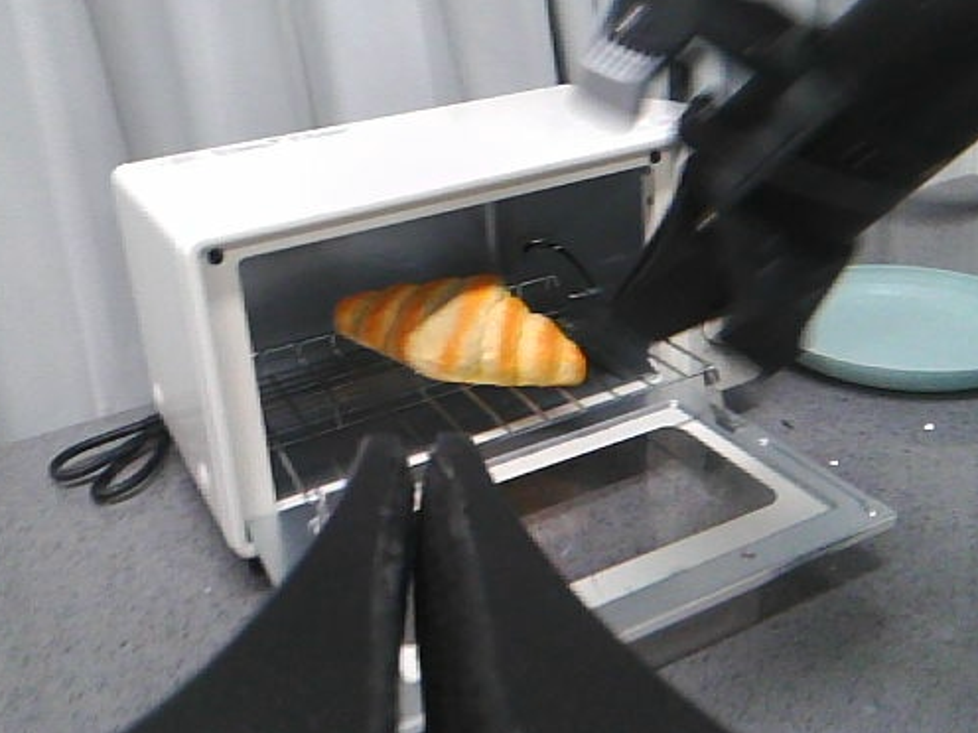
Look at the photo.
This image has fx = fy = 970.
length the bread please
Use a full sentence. Based on the photo, the length of the bread is estimated at 138 mm.
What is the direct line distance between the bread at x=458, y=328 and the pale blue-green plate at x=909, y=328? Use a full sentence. The vector from the bread at x=458, y=328 to the pale blue-green plate at x=909, y=328 has a length of 404 mm.
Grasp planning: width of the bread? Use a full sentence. The breadth of the bread is about 60 mm.
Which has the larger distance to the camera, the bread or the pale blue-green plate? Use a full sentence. In this photo, of the bread and the pale blue-green plate, the more distant one is the pale blue-green plate.
